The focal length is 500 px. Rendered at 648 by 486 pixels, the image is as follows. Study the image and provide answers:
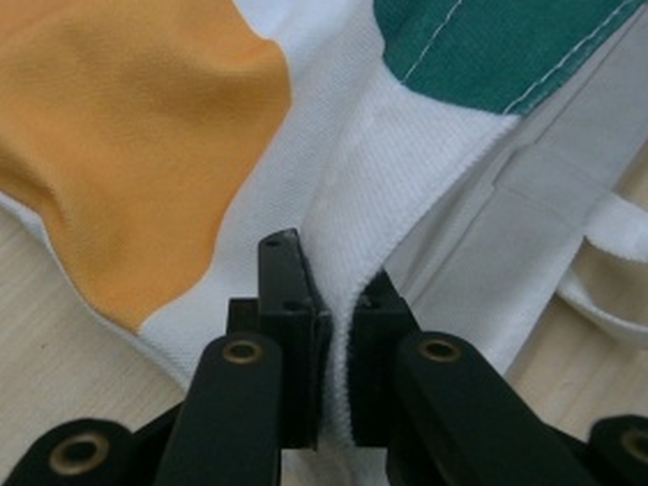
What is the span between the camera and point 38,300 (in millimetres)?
156

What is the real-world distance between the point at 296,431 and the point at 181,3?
157 millimetres

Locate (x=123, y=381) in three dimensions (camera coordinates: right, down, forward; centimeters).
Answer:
(-6.1, 4.2, 14.7)

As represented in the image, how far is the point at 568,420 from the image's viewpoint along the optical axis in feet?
0.497

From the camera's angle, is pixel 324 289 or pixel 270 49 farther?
pixel 270 49

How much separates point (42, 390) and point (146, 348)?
0.040 metres

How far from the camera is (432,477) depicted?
6.5cm

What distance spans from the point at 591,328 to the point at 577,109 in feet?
0.242

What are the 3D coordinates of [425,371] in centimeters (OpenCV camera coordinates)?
(1.3, 1.7, 6.8)

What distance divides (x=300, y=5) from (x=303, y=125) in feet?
0.188

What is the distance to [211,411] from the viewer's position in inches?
2.34

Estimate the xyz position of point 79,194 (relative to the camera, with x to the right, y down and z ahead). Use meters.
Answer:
(-0.079, -0.016, 0.154)

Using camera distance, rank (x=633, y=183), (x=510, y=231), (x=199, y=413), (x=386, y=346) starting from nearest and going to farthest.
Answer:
(x=199, y=413), (x=386, y=346), (x=510, y=231), (x=633, y=183)

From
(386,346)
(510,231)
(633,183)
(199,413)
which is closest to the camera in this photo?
(199,413)

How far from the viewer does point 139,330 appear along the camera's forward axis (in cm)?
13.3

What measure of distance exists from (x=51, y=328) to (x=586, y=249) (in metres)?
0.175

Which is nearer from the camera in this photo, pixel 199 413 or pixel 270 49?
pixel 199 413

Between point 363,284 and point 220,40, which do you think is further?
point 220,40

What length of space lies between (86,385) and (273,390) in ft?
0.355

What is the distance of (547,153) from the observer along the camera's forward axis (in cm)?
17.1

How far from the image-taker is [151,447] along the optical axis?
6.2 centimetres

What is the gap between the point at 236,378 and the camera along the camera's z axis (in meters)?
0.066

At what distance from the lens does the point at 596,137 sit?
0.179 metres
